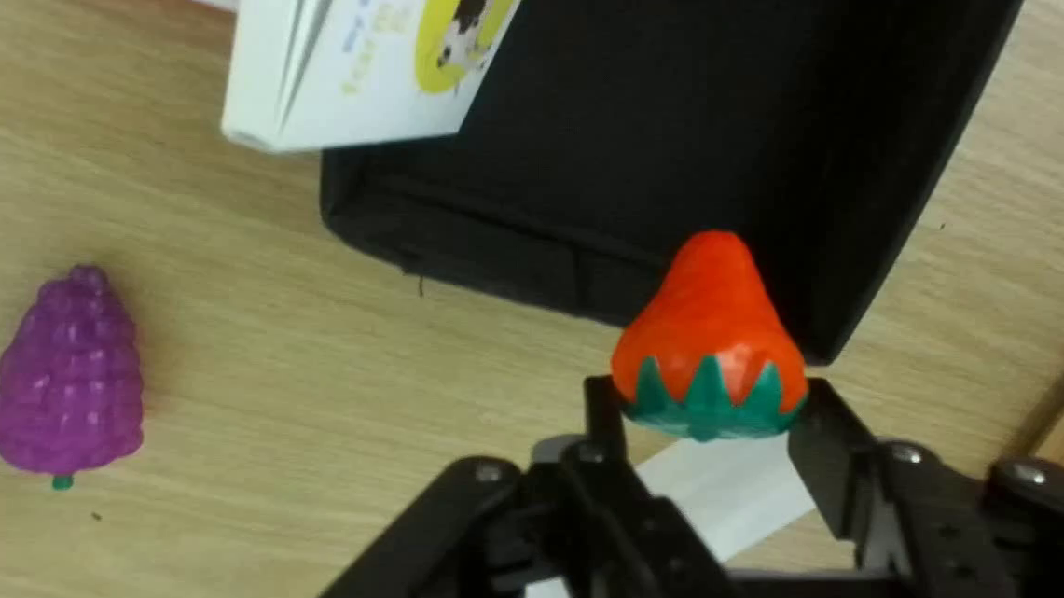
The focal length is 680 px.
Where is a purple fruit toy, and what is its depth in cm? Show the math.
Position in the image: (70, 374)
Endpoints: (67, 272), (67, 478)
Span in the image = 478 − 272 = 206 px
Real span ≈ 7.4 cm
Depth = focal length × real span / span in the image = 680 × 7.4 / 206 = 24.4 cm
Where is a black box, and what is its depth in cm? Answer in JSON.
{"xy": [644, 120], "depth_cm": 24.5}
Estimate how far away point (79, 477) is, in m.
0.29
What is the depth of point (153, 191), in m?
0.24
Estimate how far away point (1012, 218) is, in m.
0.28
